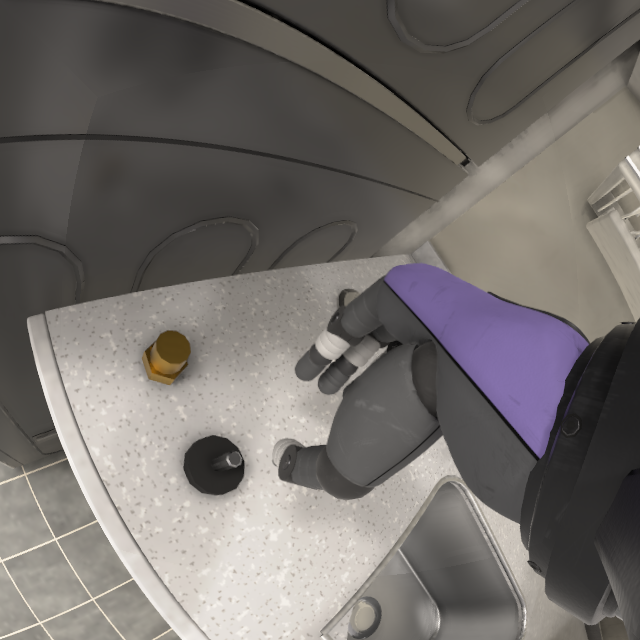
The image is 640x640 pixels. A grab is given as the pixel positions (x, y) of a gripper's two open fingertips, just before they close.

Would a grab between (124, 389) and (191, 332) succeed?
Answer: Yes

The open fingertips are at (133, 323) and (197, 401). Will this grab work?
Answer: Yes

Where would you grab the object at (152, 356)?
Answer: [[132, 342], [195, 383]]

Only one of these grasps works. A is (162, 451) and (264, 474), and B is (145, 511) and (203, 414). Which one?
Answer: A

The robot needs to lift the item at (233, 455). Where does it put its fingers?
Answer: [[199, 421], [233, 508]]

